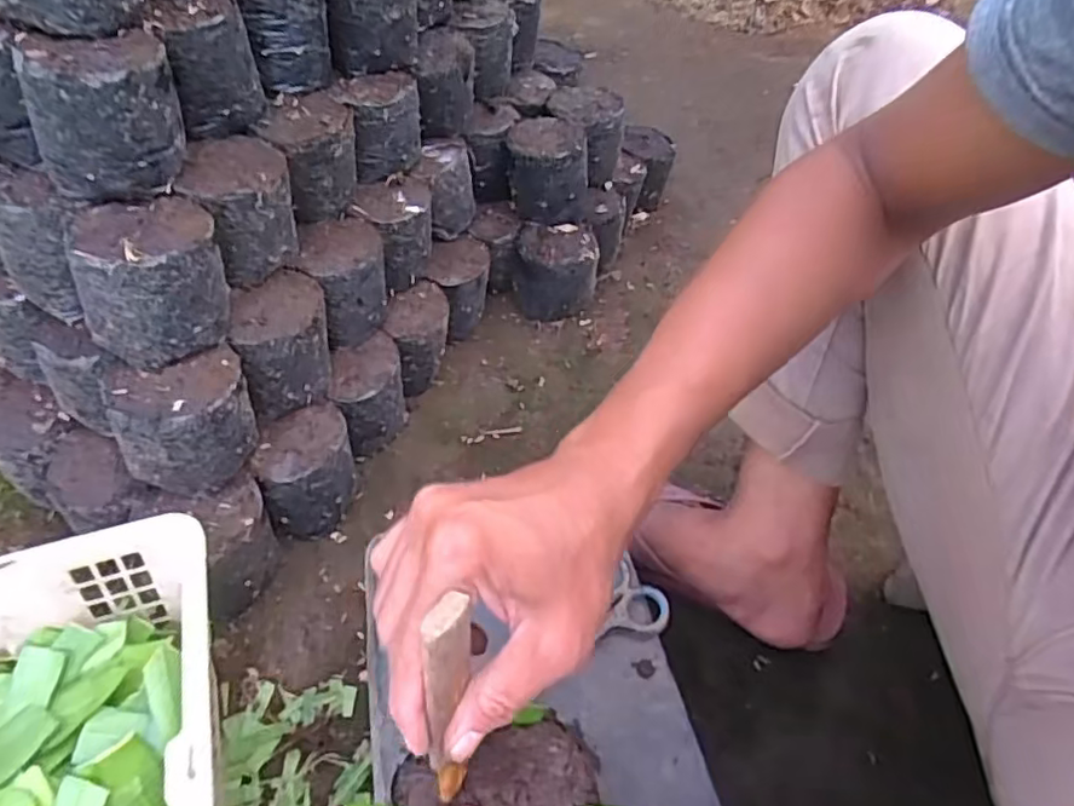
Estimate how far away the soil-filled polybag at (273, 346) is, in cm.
60.3
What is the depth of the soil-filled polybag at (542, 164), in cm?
81.8
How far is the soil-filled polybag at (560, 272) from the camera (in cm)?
83.9
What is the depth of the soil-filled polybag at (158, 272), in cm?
51.9
